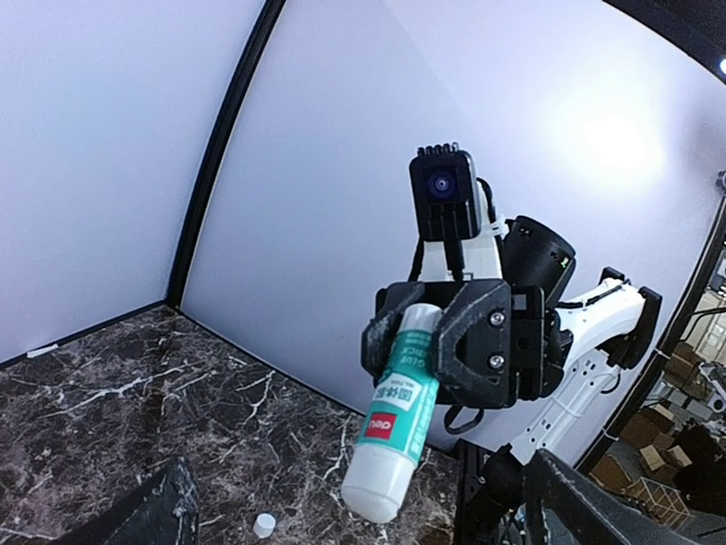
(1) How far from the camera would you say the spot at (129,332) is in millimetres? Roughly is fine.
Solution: The camera is 653 mm from the spot at (129,332).
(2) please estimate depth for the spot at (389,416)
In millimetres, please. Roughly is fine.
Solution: Estimated at 126 mm.
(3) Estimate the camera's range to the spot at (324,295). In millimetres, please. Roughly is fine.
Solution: Approximately 780 mm.
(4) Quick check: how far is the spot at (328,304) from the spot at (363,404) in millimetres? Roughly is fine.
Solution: Around 228 mm, point to point.
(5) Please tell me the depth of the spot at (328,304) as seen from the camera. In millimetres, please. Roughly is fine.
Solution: 782 mm.
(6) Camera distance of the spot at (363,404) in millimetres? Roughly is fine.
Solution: 800 mm or so.
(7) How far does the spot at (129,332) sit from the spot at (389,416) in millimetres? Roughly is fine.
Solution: Best guess: 687 mm.
